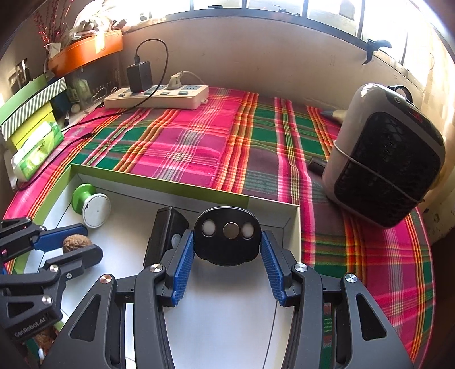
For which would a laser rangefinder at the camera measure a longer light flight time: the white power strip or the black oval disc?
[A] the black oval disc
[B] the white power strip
[B] the white power strip
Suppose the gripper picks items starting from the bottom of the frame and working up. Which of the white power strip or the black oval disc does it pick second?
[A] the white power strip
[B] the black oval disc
[A] the white power strip
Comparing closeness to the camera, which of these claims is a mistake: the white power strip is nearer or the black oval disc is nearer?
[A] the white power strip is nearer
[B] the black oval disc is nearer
[A] the white power strip is nearer
